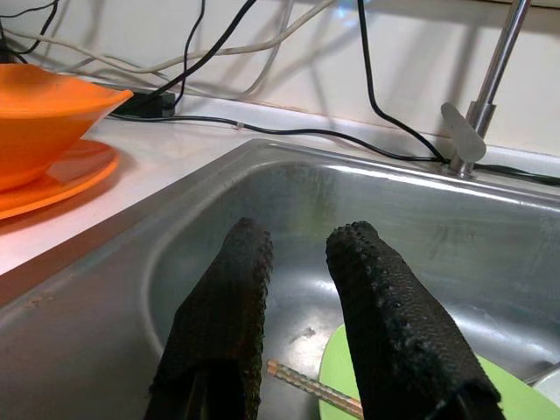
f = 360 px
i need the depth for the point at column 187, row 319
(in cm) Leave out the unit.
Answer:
6.6
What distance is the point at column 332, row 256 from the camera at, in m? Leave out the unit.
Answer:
0.101
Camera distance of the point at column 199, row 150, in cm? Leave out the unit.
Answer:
38.6
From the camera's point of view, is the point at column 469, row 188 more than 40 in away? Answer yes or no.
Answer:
no
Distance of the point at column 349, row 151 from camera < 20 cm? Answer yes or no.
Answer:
no
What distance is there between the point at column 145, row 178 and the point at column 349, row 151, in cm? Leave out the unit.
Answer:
28.5
